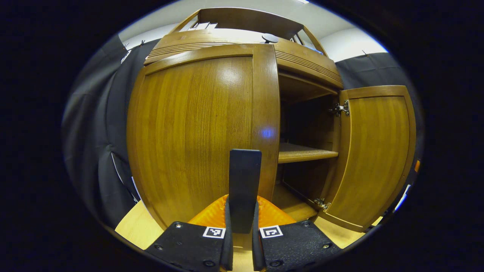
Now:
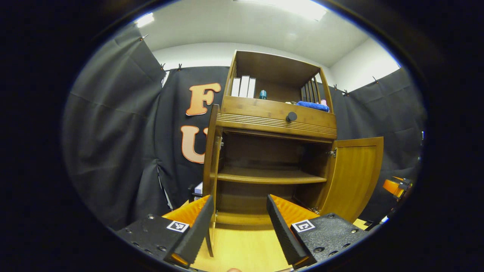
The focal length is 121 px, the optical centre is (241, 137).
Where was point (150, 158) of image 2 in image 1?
[103, 145]
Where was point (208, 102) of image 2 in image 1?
hidden
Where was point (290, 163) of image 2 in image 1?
hidden
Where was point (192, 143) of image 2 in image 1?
hidden
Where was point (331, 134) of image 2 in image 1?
[335, 80]
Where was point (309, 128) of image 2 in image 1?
[302, 63]
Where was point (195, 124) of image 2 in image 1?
hidden
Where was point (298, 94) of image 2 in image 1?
hidden
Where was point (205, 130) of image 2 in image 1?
hidden
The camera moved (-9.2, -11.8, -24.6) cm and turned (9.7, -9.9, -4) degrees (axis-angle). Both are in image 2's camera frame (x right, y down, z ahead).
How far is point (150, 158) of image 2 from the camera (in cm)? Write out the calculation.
In image 1: (103, 145)
Lens distortion: too large to triangulate
Estimated depth ≈ 74.5 cm
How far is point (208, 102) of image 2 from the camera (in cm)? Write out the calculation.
In image 1: hidden, so can't triangulate
Estimated depth ≈ 90.2 cm
